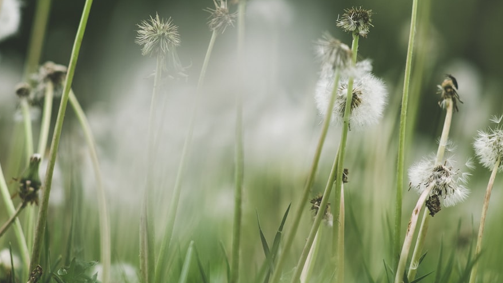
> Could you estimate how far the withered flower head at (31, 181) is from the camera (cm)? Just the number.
46.4
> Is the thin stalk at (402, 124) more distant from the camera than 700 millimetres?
no
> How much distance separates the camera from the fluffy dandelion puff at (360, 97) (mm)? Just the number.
465
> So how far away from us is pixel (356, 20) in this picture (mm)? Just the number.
422
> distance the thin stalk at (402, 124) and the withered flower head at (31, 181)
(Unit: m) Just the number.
0.217
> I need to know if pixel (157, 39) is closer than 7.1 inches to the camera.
no
